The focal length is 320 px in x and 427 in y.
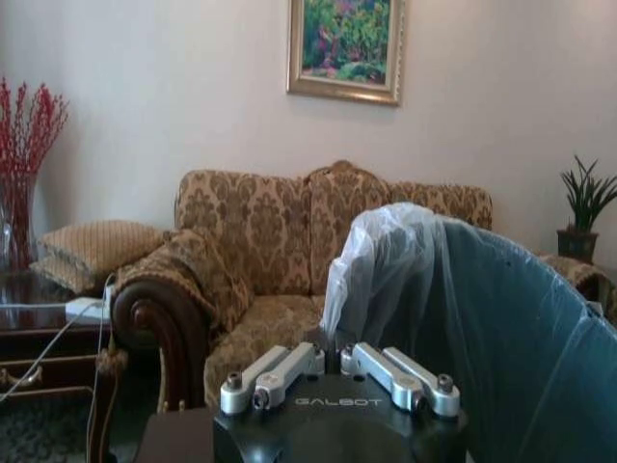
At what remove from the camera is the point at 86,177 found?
5.951ft

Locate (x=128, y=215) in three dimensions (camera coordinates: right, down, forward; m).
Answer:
(-1.089, -0.081, 1.875)

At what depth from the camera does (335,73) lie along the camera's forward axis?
2.067 meters

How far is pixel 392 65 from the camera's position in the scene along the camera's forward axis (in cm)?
213.3

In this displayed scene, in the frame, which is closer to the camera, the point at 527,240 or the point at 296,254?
the point at 296,254

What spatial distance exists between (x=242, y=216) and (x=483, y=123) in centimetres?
187.7

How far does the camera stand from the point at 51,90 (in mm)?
1744

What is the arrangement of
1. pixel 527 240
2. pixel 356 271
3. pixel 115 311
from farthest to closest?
pixel 527 240 > pixel 115 311 > pixel 356 271

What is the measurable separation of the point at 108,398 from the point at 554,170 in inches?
125.41

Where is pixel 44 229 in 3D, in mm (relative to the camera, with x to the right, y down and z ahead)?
(-1509, -19, 1774)

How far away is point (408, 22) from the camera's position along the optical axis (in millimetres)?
2149

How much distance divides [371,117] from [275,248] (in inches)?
39.26

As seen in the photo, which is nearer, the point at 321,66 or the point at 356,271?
the point at 356,271

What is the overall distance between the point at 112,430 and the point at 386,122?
1.996m

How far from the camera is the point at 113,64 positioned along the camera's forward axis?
1795mm

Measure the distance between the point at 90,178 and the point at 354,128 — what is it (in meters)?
1.643

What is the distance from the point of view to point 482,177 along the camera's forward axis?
236.9 centimetres

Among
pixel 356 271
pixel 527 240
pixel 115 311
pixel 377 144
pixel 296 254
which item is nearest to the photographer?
pixel 356 271

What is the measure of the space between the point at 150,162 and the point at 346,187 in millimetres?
1181

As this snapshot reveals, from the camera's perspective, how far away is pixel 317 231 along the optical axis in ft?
6.005

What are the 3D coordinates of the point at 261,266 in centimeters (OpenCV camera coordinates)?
(-26.5, 13.5, 171.6)

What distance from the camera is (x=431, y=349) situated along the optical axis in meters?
0.262

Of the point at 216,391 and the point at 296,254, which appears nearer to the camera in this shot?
the point at 216,391
